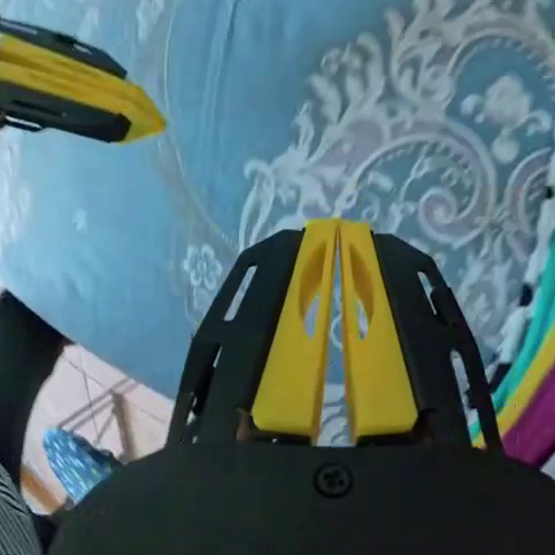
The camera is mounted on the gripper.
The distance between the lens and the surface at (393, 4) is 215 mm.
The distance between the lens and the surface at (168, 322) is 393 mm.
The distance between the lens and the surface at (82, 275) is 443 mm.
